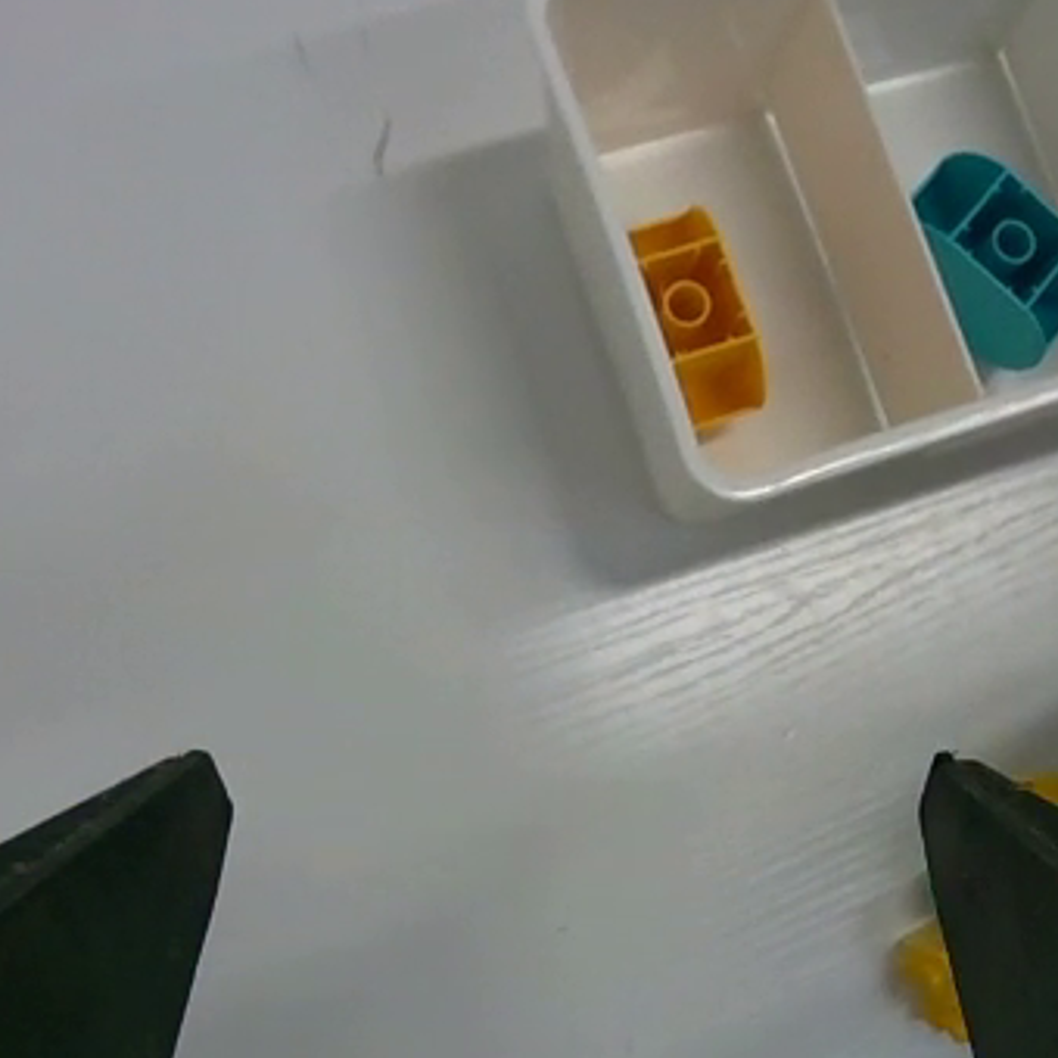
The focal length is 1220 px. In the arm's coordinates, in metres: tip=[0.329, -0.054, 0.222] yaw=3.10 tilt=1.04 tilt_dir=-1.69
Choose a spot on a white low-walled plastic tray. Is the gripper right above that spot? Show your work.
White low-walled plastic tray: at (782, 76)
Where the gripper would land: (507, 809)
Error right in the picture ≈ 0.081 m
Error up in the picture ≈ 0.223 m
Picture right, in the arm's axes = (cos(yaw), sin(yaw)) = (cos(3.10), sin(3.10)) = (-0.999, 0.042)
Picture up, in the arm's axes = (-sin(yaw), cos(yaw)) = (-0.042, -0.999)
Move = error right × picture right + error up × picture up = 0.081 × (-0.999, 0.042) + 0.223 × (-0.042, -0.999) = (-0.090, -0.219) m
Goal = tip + move = (0.329, -0.054) + (-0.090, -0.219) = (0.239, -0.273) m
Length of the move = √((-0.090)² + (-0.219)²) = 0.237 m
Lined up (within 0.02 m)? 0.237 ≥ 0.02, so no
